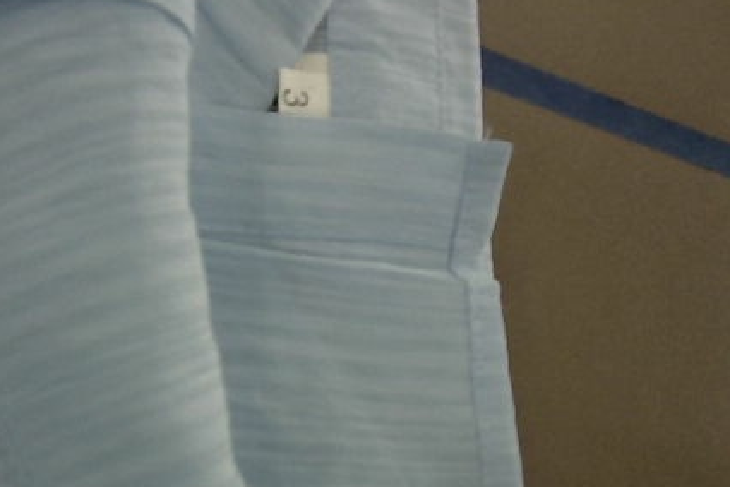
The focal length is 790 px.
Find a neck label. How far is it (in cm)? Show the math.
Pixel: (304, 86)
Edges: (302, 57), (302, 115)
Apparent size = 115 - 57 = 58 px
Physical size ~ 1.3 cm
Distance = focal length * physical size / apparent size = 790 * 1.3 / 58 = 17.7 cm
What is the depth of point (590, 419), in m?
0.192
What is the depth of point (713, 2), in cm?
23.0
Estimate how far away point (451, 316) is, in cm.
17.8
